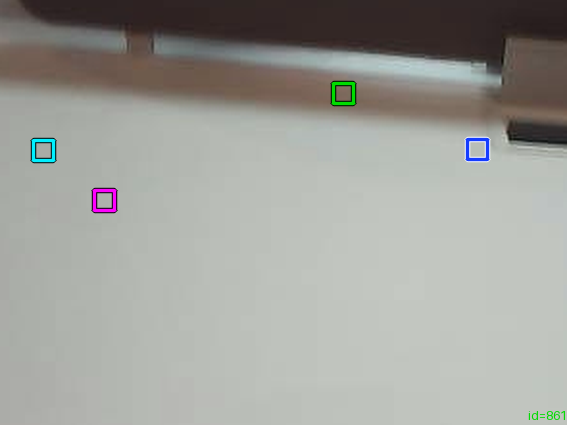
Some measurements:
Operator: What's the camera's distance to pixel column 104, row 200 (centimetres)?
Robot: 56.3 cm
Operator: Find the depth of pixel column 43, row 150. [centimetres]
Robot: 63.5 cm
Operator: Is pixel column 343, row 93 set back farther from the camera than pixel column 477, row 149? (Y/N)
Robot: Y
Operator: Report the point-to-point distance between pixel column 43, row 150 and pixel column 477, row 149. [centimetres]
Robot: 31.5 cm
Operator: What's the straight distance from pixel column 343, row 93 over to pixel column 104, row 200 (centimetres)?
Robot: 28.9 cm
